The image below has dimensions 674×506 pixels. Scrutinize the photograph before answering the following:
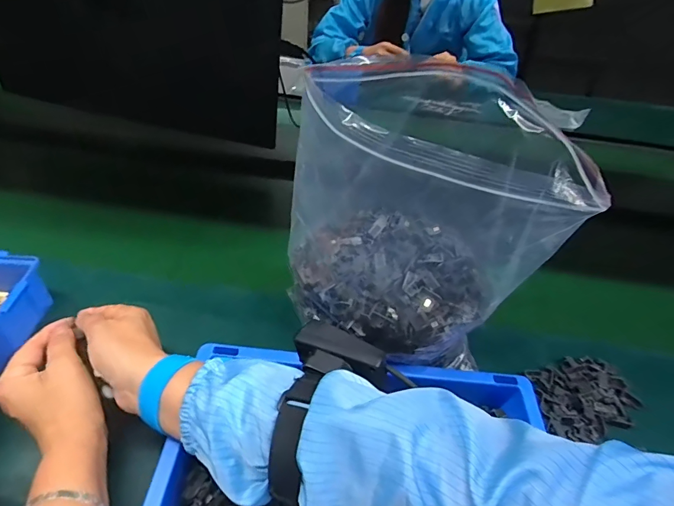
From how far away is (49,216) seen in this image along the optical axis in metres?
0.570

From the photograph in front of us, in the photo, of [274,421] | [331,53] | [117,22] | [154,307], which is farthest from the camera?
[331,53]

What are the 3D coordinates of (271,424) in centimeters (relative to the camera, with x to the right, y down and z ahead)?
(-4.1, 10.7, 25.4)

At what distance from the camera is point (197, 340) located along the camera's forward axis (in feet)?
1.477

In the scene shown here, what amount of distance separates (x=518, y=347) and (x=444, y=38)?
3.574ft

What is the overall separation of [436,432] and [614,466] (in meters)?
0.082

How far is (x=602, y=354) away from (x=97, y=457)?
20.83 inches

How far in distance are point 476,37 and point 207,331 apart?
1.231 m

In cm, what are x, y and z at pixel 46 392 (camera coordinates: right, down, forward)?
(-22.0, 10.5, 30.8)

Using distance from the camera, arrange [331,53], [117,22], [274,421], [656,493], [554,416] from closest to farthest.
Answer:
[656,493]
[274,421]
[554,416]
[117,22]
[331,53]

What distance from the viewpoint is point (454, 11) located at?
124.6cm

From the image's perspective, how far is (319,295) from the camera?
1.135 feet

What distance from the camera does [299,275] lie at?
14.09 inches

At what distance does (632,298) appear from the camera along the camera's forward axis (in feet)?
2.487

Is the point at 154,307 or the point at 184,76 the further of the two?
the point at 184,76

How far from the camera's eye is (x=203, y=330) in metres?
0.462

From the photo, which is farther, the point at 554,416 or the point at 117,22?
the point at 117,22

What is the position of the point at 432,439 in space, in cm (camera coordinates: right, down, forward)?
(5.2, 10.2, 22.2)

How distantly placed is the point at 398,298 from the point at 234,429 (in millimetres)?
166

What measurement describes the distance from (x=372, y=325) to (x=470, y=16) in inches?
49.35

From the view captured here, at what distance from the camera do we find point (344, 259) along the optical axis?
1.229 ft

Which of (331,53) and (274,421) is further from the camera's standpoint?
(331,53)

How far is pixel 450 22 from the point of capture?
1.258 m
